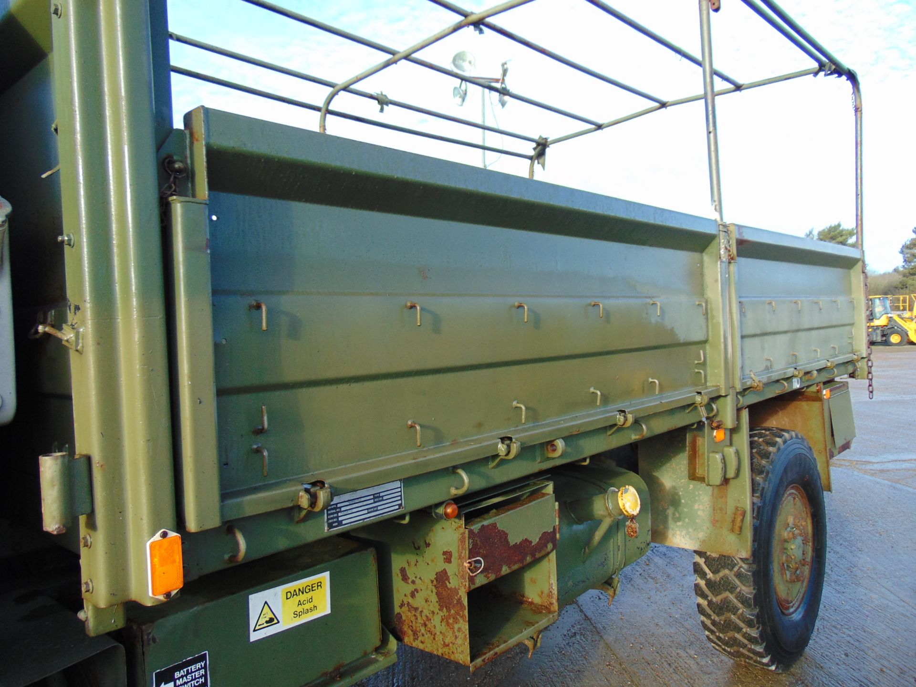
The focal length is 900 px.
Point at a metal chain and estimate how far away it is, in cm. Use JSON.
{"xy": [868, 337], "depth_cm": 513.5}
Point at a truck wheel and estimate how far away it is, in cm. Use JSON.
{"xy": [776, 562], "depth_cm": 383.2}
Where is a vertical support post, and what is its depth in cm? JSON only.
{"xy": [858, 160], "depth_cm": 485.8}
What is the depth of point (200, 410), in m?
1.97
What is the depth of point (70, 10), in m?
1.92
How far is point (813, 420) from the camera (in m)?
4.41
